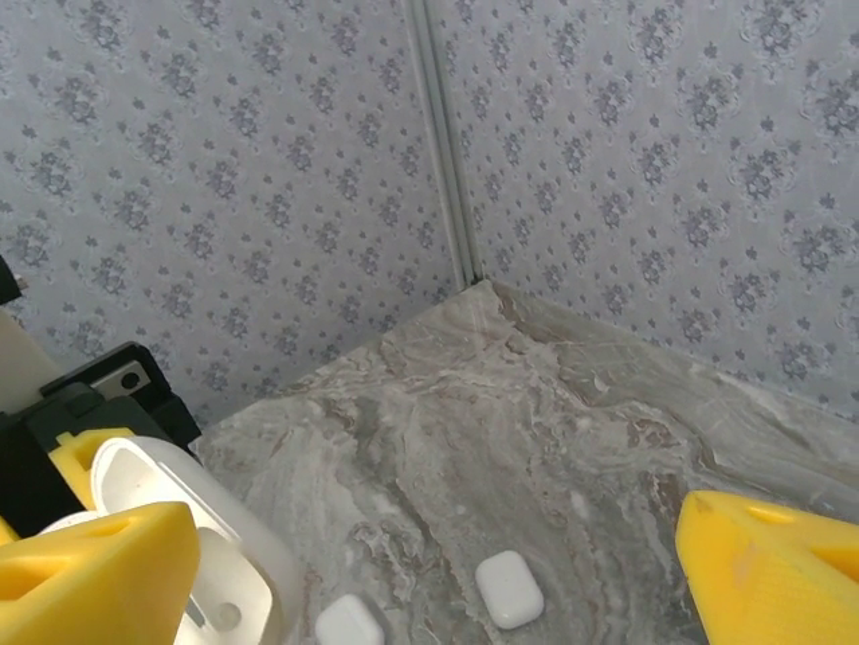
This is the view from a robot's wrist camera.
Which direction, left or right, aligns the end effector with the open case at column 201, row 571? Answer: left
